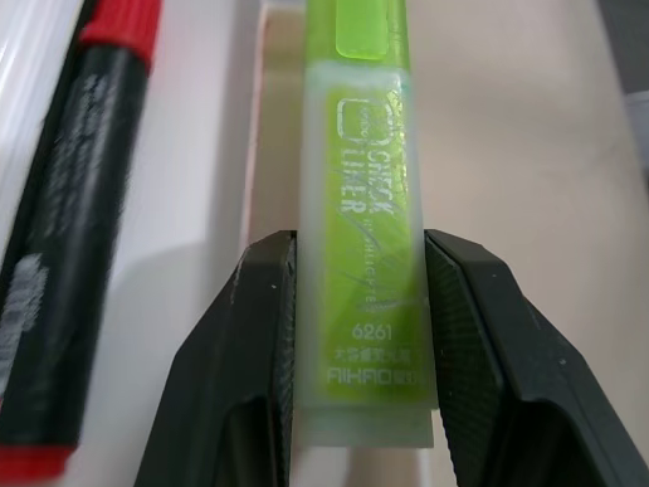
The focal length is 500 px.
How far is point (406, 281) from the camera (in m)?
0.09
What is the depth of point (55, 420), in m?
0.10
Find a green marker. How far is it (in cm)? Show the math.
Location: (364, 184)
Edge pixels: (301, 202), (420, 202)
Span in pixels = 420 - 301 = 119 px
Real span ~ 2.2 cm
Depth = focal length * real span / span in pixels = 500 * 2.2 / 119 = 9.2 cm
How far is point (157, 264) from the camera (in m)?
0.12
